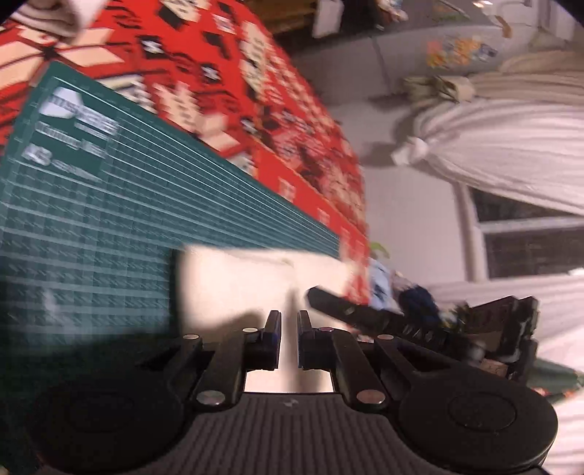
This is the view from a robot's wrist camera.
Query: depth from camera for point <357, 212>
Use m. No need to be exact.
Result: Around 0.61 m.
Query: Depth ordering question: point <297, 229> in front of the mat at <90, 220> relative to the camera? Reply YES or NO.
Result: NO.
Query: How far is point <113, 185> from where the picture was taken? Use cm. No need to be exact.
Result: Around 12 cm.
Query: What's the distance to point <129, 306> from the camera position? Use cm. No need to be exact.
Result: Around 13 cm.
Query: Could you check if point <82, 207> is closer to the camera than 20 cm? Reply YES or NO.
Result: YES.
